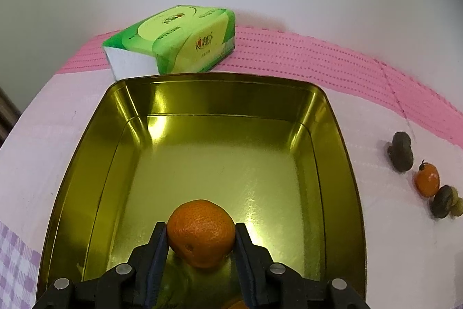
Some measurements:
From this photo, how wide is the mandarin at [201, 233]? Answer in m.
0.037
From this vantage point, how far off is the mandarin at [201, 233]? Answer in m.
0.101
